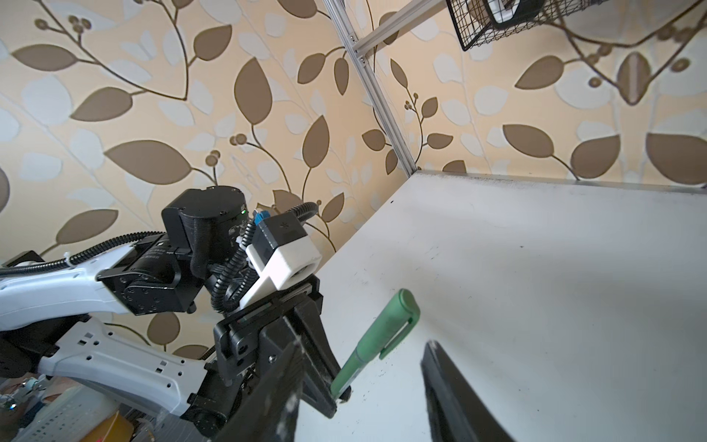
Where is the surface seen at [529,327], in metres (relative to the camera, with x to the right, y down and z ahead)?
(0.245, 0.155, 0.363)

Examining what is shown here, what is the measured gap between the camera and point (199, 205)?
23.2 cm

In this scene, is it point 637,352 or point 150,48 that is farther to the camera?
point 150,48

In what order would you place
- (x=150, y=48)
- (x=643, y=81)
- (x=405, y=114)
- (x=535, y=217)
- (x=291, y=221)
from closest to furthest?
(x=291, y=221) < (x=643, y=81) < (x=535, y=217) < (x=150, y=48) < (x=405, y=114)

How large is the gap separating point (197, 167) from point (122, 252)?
41.0 centimetres

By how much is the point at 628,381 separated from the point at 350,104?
0.812 meters

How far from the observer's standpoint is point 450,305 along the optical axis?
17.86 inches

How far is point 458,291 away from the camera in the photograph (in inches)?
18.35

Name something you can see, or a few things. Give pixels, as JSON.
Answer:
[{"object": "green pen cap", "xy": [394, 321]}]

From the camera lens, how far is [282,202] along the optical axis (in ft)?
2.465

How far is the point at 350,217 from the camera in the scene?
882 mm

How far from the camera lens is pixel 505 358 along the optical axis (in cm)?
35.1

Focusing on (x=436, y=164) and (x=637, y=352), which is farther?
(x=436, y=164)

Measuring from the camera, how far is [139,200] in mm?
582

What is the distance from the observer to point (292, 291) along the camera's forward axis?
0.790ft

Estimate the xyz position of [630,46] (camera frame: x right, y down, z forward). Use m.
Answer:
(0.387, -0.228, 0.356)

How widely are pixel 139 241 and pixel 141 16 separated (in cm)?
54.0

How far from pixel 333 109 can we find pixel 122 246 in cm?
63.5
